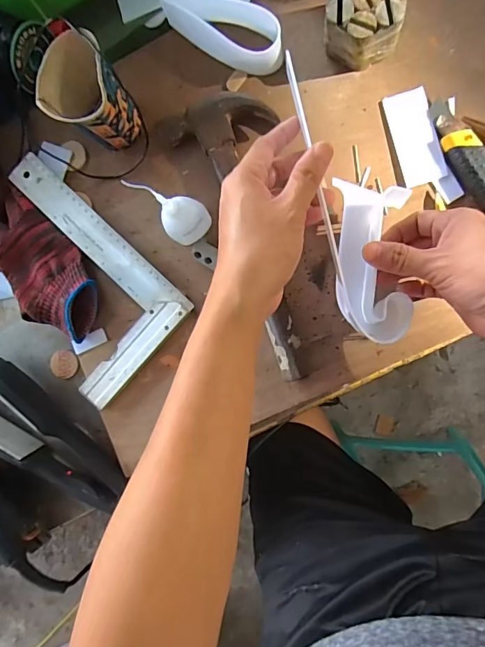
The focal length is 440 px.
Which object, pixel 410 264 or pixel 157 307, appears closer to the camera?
pixel 410 264

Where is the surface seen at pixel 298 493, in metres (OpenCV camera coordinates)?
(0.065, 0.198, 0.507)

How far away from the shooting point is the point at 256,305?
30.1 cm

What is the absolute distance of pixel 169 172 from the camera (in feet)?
1.549

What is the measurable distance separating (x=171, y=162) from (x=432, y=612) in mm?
495

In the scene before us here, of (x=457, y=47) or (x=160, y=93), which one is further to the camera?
(x=160, y=93)

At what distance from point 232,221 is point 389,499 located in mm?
463

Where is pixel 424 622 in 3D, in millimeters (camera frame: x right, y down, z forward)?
(155, 254, 370)

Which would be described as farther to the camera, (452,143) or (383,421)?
(383,421)

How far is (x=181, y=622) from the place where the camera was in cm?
25.0

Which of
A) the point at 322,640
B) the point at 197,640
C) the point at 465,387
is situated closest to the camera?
the point at 197,640

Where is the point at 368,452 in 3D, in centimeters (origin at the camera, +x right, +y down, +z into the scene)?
(33.6, 34.5, 116.3)

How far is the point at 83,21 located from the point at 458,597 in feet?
2.232

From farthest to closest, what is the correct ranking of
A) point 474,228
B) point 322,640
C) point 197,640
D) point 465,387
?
point 465,387
point 322,640
point 474,228
point 197,640

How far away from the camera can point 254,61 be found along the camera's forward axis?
43.9 cm

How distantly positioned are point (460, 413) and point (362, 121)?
93.2 centimetres

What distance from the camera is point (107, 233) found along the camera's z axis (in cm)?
46.7

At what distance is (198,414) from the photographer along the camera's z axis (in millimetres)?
282

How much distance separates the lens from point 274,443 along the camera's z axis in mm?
550

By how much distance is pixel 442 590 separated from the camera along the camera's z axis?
389mm

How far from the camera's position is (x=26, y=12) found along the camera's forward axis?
47.4 cm

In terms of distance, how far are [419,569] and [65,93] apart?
1.849 feet
